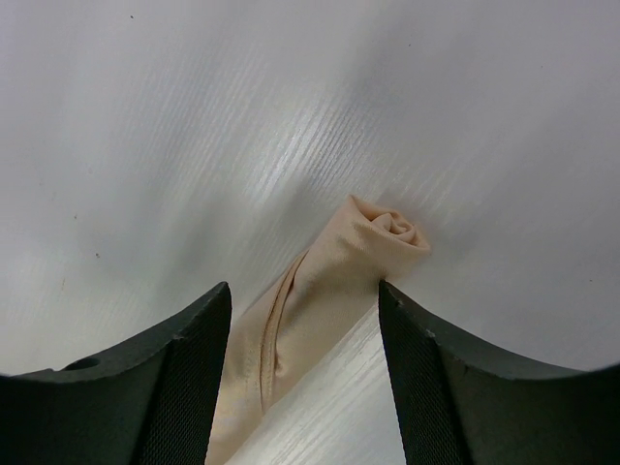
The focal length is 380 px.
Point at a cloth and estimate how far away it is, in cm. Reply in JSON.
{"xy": [366, 246], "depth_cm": 14.7}
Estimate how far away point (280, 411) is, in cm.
21.1
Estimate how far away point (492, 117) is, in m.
0.14
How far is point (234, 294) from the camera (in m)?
0.21
